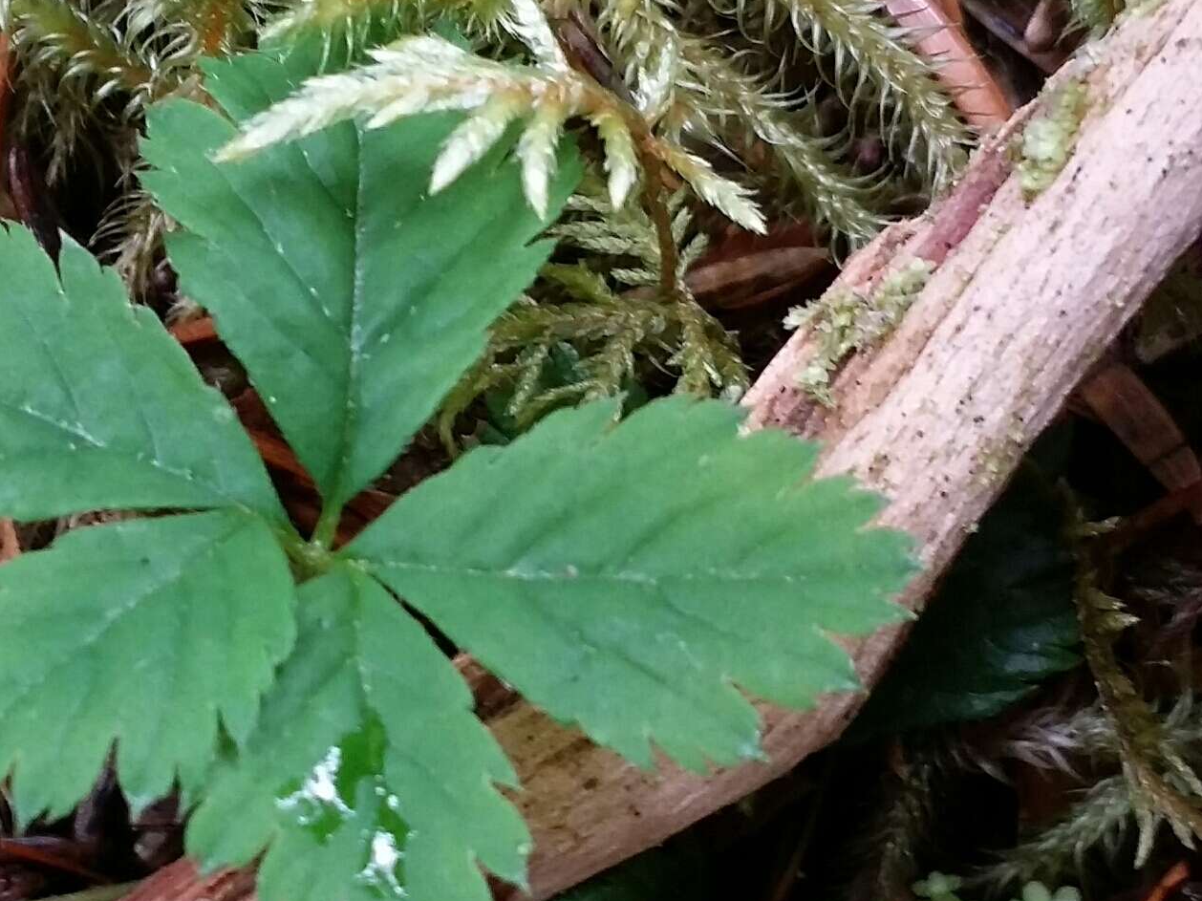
Q1. How far is the feathery moss frond at pixel (491, 114) from where the picture was taken? Reply in plain English.
A1. It's about 3.4 inches away.

